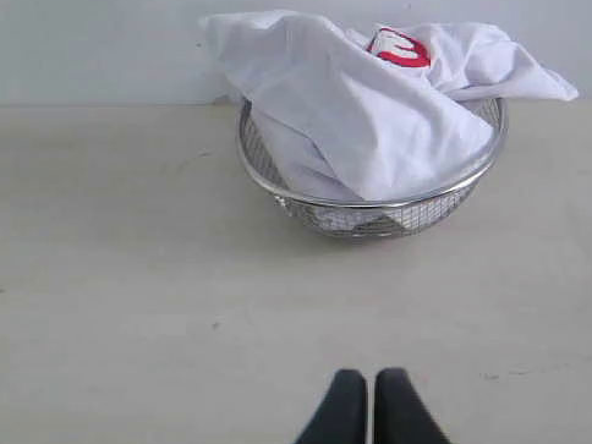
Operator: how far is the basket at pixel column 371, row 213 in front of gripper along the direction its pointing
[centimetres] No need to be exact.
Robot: 27 centimetres.
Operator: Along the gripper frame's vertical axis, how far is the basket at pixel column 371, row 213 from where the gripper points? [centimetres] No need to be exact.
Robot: 4 centimetres down.
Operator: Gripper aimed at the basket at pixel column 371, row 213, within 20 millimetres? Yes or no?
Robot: No.
